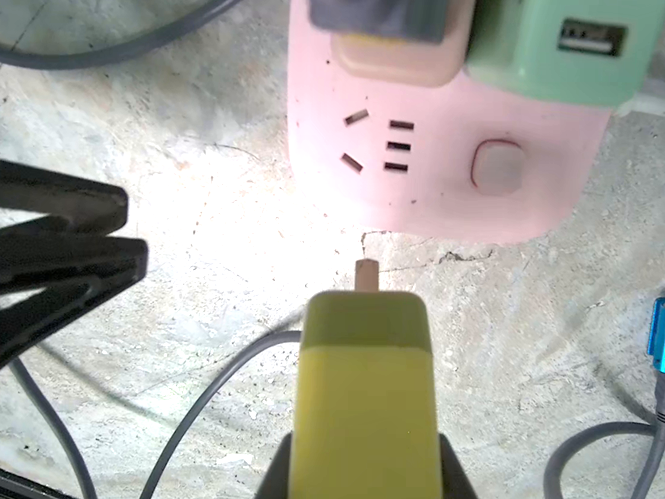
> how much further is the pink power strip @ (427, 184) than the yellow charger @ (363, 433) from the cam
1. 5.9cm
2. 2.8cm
1
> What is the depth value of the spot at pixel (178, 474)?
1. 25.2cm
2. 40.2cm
1
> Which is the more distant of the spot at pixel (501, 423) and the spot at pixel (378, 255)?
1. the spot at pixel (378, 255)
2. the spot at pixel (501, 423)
2
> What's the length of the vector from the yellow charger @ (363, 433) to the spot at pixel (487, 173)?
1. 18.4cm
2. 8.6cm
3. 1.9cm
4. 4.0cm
2
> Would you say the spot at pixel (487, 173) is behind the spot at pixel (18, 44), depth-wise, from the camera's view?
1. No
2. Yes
1
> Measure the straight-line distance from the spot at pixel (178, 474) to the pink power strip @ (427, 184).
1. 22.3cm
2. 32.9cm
1
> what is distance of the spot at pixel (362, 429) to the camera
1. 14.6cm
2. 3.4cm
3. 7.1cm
3
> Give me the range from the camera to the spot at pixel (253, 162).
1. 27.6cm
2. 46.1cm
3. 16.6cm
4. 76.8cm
3
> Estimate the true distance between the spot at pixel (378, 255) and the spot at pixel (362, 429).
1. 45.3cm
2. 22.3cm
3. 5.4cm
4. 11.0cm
4
